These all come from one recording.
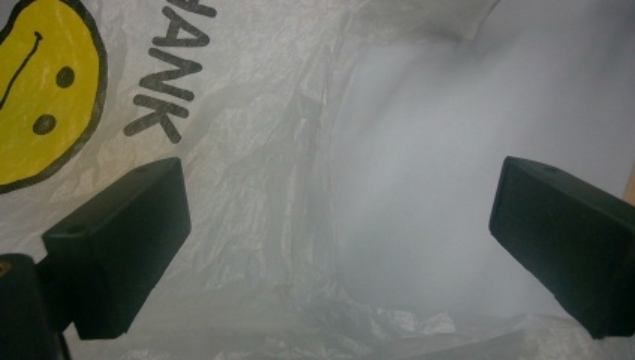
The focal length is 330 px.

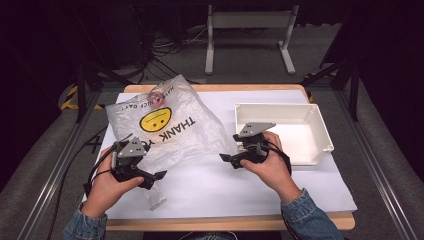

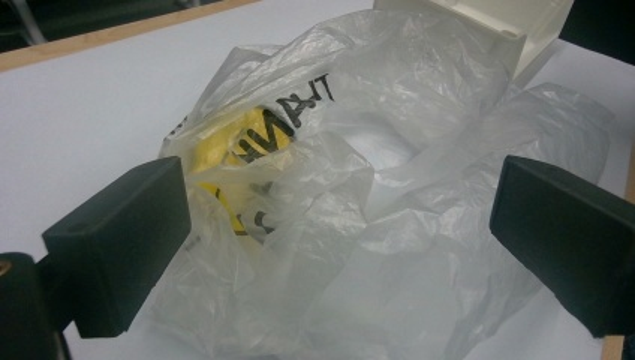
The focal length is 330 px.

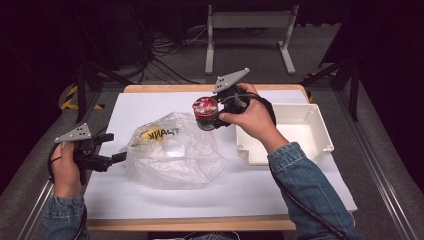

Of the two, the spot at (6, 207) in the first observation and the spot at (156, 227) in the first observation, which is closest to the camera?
spot at (156, 227) in the first observation

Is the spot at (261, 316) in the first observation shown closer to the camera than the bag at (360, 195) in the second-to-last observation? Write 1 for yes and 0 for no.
0

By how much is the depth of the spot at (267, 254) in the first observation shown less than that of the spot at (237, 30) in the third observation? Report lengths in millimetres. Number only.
220

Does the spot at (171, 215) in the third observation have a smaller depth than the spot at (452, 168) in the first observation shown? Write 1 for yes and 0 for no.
1

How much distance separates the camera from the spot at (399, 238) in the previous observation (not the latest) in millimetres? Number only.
132

